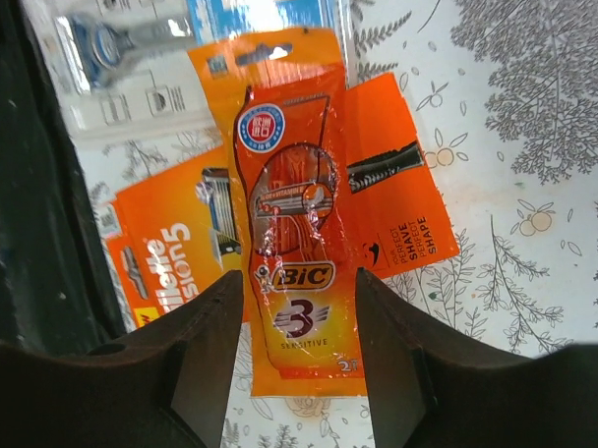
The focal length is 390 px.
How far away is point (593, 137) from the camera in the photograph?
0.196 meters

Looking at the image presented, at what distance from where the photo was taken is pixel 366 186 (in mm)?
201

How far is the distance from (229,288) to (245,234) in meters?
0.087

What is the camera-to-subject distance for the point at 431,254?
195mm

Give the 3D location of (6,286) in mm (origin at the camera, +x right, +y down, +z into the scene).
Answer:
(-222, 47, 291)

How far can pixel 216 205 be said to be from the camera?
0.222 metres

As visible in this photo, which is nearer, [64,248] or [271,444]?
[271,444]

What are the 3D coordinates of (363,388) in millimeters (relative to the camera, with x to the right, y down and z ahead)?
(31, 80, 186)

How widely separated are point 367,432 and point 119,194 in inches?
8.27

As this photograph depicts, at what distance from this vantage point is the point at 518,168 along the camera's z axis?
205 millimetres

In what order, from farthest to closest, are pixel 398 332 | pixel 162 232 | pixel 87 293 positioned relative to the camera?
pixel 87 293 → pixel 162 232 → pixel 398 332

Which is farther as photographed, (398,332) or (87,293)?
(87,293)

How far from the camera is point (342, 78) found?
18.2 centimetres

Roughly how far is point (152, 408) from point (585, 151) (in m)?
0.229

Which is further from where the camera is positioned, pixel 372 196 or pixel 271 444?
pixel 271 444

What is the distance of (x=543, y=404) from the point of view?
0.038 m

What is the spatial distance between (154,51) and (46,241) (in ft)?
0.521

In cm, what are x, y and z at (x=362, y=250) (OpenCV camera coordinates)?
(3.3, 1.4, 20.0)

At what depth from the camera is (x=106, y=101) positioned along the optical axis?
0.847 feet

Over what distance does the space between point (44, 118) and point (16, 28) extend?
0.221 feet

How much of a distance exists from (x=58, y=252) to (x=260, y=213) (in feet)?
0.587

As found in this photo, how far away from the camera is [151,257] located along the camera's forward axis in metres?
0.234

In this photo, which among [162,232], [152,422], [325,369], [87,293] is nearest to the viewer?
[152,422]
